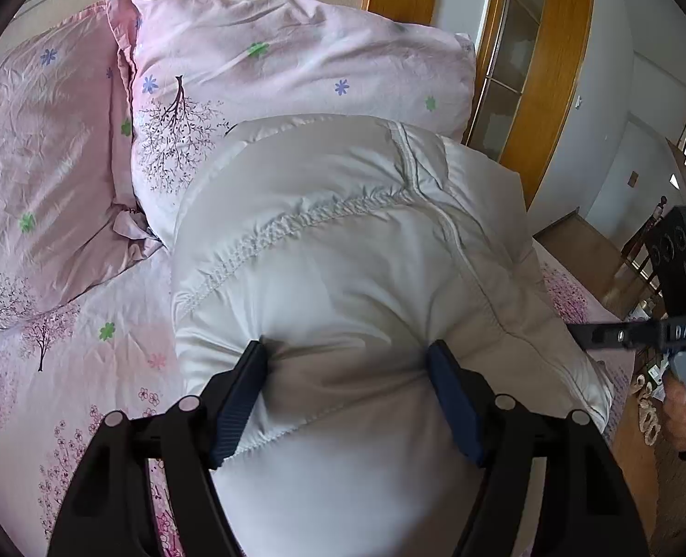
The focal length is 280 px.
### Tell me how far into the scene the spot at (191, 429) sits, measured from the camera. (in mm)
62 millimetres from the camera.

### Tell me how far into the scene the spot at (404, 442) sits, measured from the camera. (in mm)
90 millimetres from the camera.

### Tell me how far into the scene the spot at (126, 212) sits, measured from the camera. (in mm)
279 millimetres from the camera.

